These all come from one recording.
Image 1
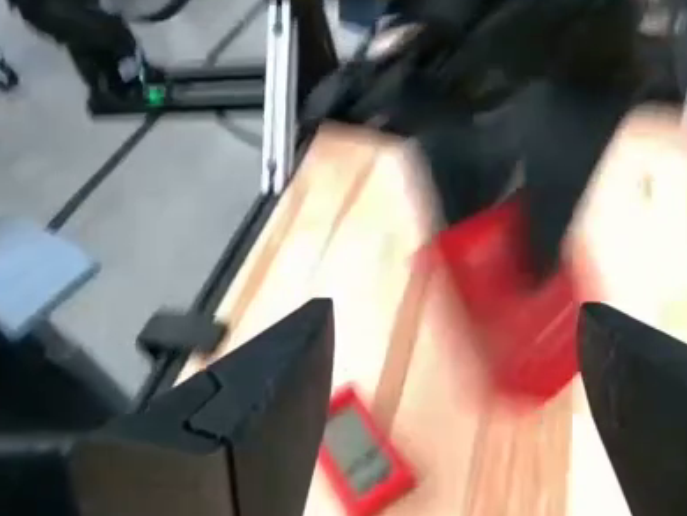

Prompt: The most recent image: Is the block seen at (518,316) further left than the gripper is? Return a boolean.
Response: False

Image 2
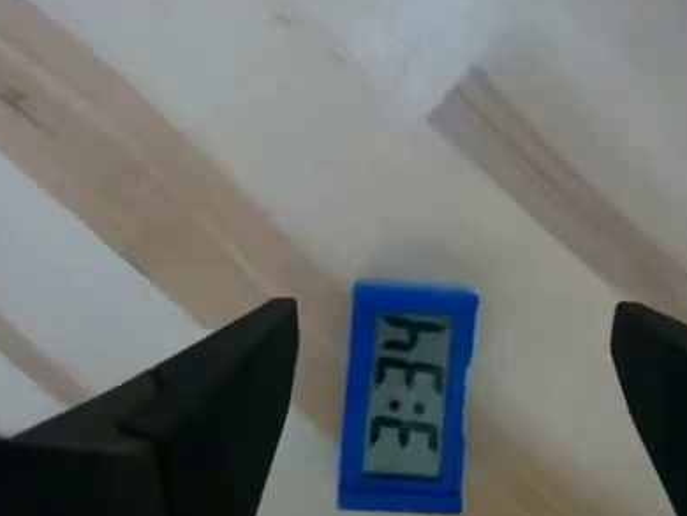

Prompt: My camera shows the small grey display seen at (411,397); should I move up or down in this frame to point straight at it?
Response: Down.

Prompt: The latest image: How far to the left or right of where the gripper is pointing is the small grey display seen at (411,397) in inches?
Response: 0.3 in to the left.

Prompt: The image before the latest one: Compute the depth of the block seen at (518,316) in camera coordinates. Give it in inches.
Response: Approximately 6.8 in.

